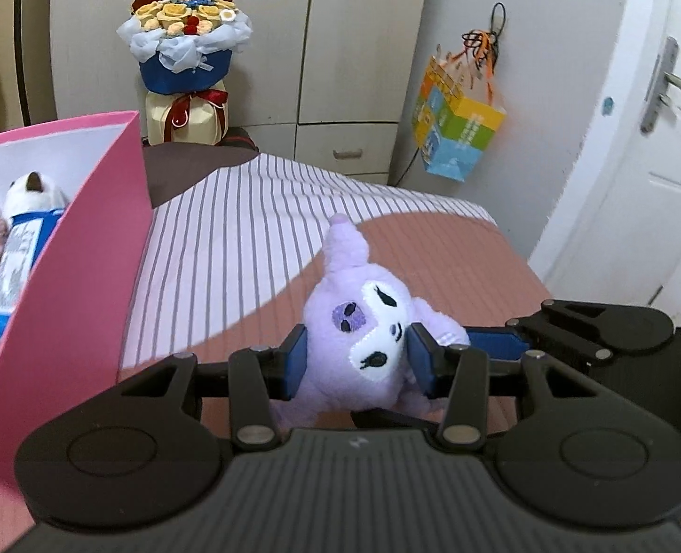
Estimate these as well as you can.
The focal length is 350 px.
Query: Tell me how far it is between the spot at pixel 512,193 and the spot at pixel 614,83. [centimeters]
Result: Close to 32.2 cm.
Query: Tell me how far it is between the spot at pixel 577,9 and the spot at pixel 63,302. [centimeters]
Result: Close to 77.3 cm.
Query: Tell me how far it is between the spot at pixel 289,387 and the spot at pixel 431,101. [centimeters]
Result: Close to 79.4 cm.
Query: Let me know the depth of the spot at pixel 63,302. [centimeters]
Result: I'd say 12.7 cm.
Query: Given the spot at pixel 289,387 and the spot at pixel 512,193, return the one closer to the camera.
Result: The spot at pixel 289,387 is nearer the lens.
Query: I want to know how far the spot at pixel 431,101 is from the camera. [centimeters]
Result: 72.9 cm from the camera.
